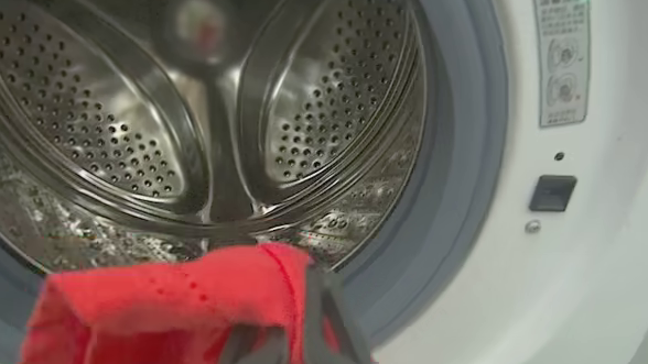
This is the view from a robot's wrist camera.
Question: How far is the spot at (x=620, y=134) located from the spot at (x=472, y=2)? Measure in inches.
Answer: Approximately 4 in.

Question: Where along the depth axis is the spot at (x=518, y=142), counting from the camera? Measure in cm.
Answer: Approximately 29 cm.

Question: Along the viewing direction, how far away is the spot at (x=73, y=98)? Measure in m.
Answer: Approximately 0.63 m.

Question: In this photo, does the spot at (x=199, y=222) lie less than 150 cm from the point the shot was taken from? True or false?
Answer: True.

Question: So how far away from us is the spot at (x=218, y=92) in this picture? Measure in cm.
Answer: Approximately 64 cm.

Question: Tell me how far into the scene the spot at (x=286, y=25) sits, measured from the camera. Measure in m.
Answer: Approximately 0.62 m.

